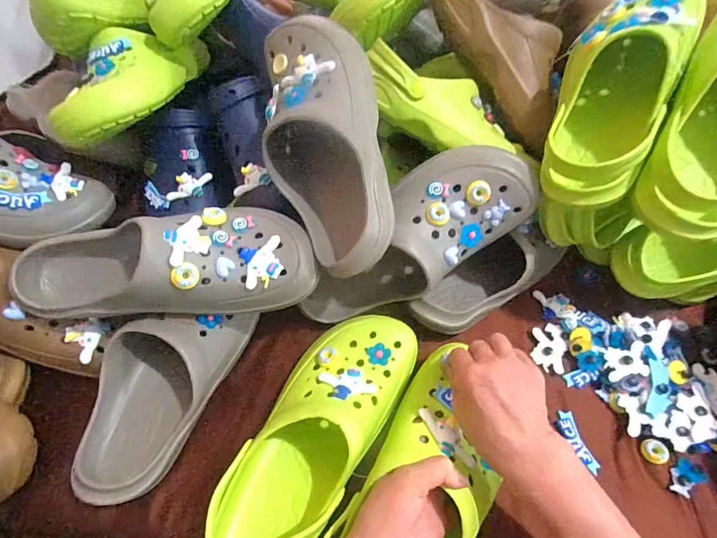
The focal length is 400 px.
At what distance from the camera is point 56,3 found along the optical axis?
17.73 inches

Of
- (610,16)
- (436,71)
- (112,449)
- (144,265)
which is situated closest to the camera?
(144,265)

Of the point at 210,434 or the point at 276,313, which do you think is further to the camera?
the point at 276,313

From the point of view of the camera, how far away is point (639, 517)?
1.314 feet

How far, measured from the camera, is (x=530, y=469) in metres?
0.294

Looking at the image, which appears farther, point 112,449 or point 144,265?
point 112,449

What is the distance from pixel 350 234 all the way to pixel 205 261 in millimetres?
149

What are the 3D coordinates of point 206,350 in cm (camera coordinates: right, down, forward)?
(-15.7, 8.5, 40.7)

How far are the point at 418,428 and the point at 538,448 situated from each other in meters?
0.105

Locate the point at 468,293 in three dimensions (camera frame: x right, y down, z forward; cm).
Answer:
(14.0, 3.2, 50.8)

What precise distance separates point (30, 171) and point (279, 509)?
0.489 m

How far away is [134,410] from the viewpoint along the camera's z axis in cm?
41.6

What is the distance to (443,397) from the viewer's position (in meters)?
0.389

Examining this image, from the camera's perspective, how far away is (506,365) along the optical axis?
13.00 inches

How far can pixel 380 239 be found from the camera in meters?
0.372

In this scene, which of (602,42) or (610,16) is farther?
(610,16)

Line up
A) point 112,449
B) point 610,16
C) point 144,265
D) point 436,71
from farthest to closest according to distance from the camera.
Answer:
point 436,71, point 610,16, point 112,449, point 144,265

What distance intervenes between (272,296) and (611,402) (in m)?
0.391

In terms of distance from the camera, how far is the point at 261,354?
0.472 m

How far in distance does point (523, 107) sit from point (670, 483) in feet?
1.418

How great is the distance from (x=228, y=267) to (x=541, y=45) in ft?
1.442

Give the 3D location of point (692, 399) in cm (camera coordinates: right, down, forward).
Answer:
(36.2, 14.1, 43.4)

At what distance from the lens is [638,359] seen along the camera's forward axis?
442 mm
